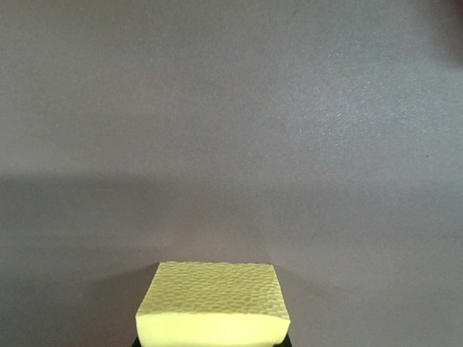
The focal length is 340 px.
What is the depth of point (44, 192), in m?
0.171
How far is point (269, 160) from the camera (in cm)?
17.6
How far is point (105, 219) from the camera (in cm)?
17.5
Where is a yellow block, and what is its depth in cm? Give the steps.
Location: (212, 319)
Opposite edges: (140, 341), (281, 341)
Apparent span = 281 − 140 = 141 px
Real span ≈ 5.3 cm
Distance from the camera = focal length × real span / apparent span = 340 × 5.3 / 141 = 12.8 cm
